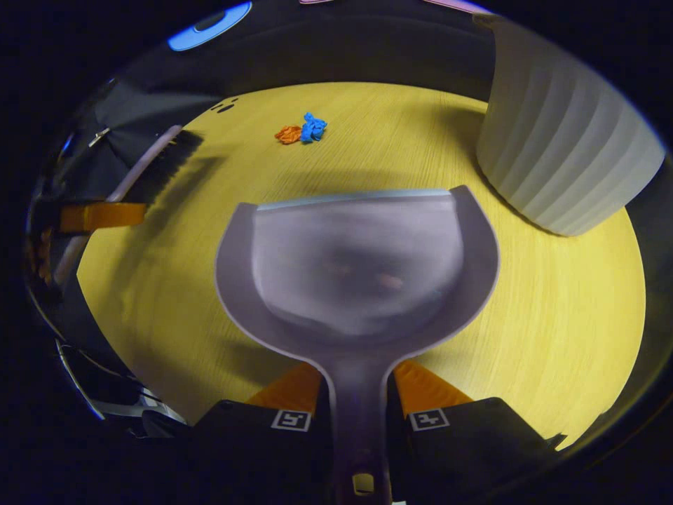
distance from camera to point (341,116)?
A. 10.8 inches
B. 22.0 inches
A.
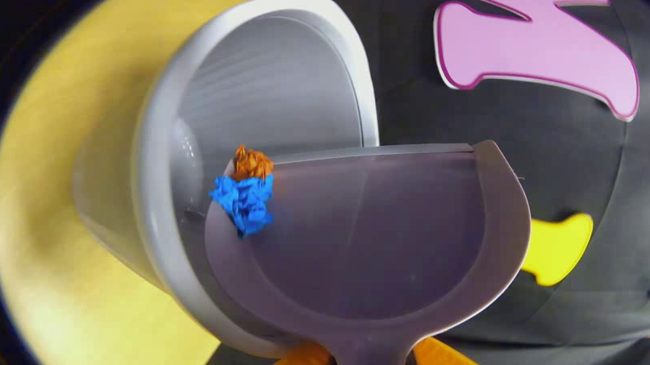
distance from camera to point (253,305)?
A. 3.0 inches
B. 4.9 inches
B.
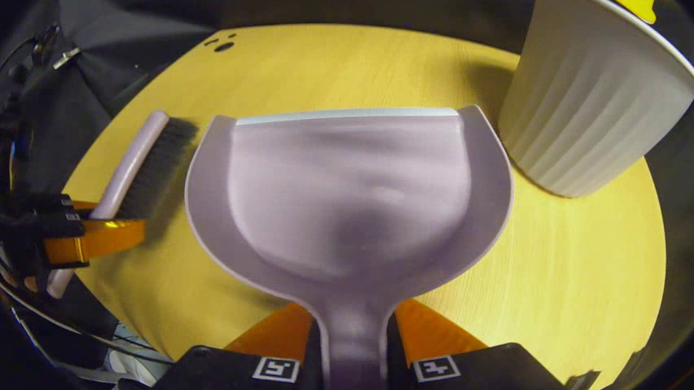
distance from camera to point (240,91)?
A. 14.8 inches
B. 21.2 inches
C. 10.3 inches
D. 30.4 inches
A.
